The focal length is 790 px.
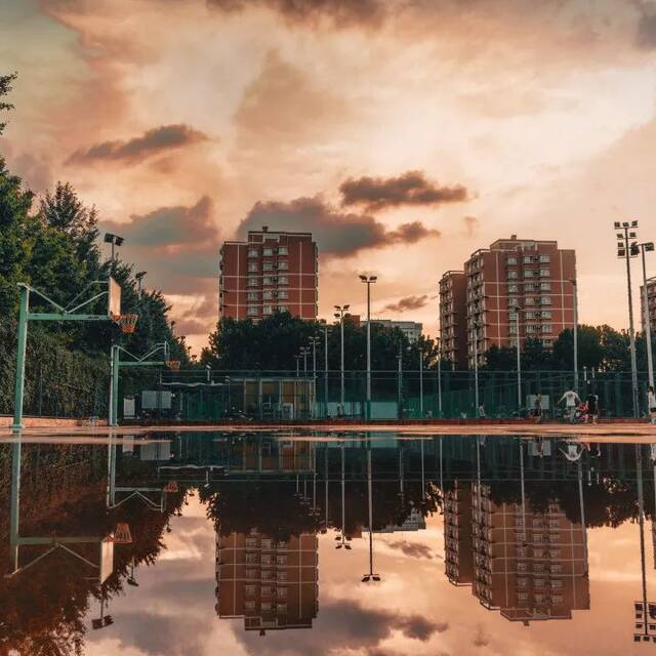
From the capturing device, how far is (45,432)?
78.9 feet

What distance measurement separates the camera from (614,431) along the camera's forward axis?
81.5 feet

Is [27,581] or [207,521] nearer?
[27,581]

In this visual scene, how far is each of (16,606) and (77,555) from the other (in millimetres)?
874

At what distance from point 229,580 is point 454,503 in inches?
105

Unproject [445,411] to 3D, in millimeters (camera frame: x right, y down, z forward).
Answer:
(9815, 6986, 65875)

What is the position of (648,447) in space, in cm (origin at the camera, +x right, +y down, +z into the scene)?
(517, 193, 1270)

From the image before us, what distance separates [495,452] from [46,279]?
104ft

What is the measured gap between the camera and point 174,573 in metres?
2.94

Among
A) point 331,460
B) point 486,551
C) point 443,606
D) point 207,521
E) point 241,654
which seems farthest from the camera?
point 331,460

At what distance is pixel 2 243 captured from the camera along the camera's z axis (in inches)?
1204

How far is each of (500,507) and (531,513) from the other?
305 millimetres

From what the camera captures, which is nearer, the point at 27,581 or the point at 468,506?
the point at 27,581

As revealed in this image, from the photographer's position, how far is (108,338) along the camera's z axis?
150ft

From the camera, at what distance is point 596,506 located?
4914 mm

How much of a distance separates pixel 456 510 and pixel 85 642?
3108mm

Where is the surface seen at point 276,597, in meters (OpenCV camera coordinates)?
(-0.17, 0.86, 2.53)

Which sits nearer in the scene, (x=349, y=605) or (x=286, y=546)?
(x=349, y=605)

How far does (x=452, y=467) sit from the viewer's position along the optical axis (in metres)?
8.41

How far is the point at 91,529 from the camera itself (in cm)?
391

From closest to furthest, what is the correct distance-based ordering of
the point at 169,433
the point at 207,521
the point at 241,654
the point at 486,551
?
the point at 241,654
the point at 486,551
the point at 207,521
the point at 169,433

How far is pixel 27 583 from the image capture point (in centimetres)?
263

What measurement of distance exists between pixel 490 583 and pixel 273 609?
794mm
